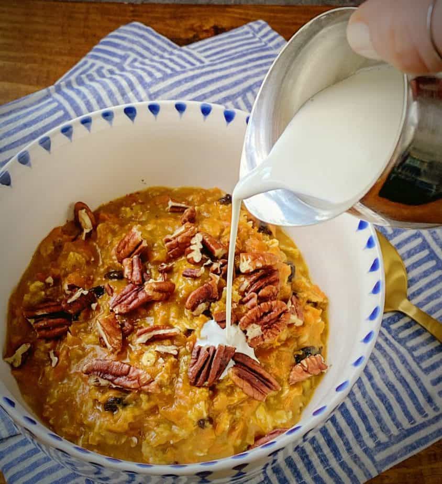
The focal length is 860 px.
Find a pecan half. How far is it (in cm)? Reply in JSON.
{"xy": [121, 375], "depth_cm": 35.1}
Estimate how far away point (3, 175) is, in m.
0.364
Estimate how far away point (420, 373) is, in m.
0.399
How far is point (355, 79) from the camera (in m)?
0.334
